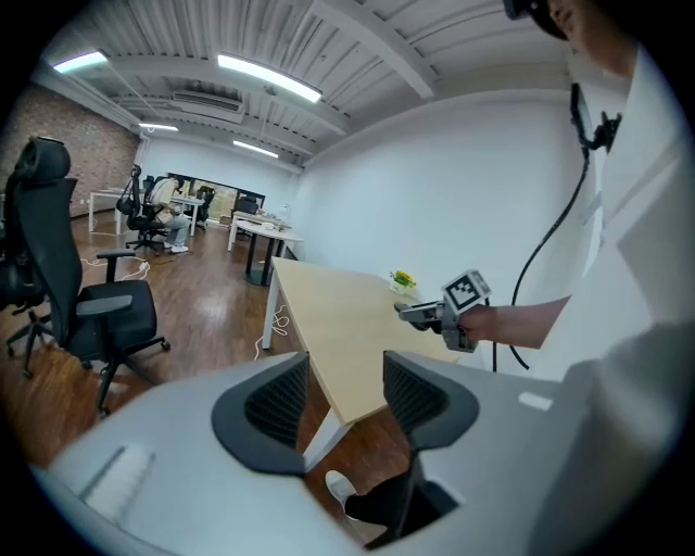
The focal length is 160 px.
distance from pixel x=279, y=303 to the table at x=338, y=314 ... 1.53 m.
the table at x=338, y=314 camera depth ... 0.63 m.
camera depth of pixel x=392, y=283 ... 1.23 m.
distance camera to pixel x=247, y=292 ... 1.86 m.
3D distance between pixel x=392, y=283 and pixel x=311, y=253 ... 2.14 m.
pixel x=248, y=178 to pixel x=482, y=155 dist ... 5.79 m.
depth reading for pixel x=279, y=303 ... 1.92 m.
